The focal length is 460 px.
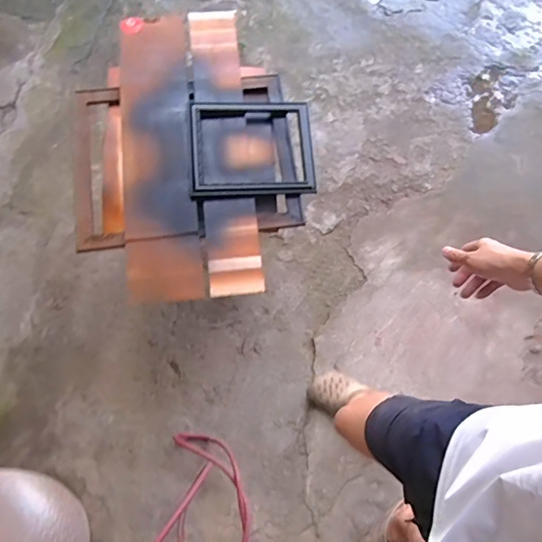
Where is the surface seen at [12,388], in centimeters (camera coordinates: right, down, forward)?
(-75.5, 34.4, 133.2)

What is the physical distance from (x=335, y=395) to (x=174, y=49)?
992 millimetres

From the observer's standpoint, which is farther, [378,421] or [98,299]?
[98,299]

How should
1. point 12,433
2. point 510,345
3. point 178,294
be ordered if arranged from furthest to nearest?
point 510,345
point 12,433
point 178,294

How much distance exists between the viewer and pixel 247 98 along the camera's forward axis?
43.36 inches

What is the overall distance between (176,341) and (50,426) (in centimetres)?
41.9

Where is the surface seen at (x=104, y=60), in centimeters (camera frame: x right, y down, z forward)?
(-65.1, -81.9, 178.3)

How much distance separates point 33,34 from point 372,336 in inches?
68.39

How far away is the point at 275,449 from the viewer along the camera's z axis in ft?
4.211

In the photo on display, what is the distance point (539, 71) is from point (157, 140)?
1.574 metres

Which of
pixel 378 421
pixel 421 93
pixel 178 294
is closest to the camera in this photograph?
pixel 378 421

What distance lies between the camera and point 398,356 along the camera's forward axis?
1.354 m

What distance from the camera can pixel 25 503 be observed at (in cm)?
84.3

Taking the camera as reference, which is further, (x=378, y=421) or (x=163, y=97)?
(x=163, y=97)

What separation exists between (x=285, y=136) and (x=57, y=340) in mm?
912

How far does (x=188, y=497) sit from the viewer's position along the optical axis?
3.760 feet

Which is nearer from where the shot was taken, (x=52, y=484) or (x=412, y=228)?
(x=52, y=484)

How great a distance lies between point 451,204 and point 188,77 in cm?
98.4

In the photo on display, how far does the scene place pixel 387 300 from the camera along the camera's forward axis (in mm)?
1446

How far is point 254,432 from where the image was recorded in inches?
50.61

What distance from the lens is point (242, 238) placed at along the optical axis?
101.2 centimetres

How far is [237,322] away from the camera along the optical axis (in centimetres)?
141.3

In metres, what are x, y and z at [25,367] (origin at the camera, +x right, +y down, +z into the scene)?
(-0.726, 0.286, 1.351)
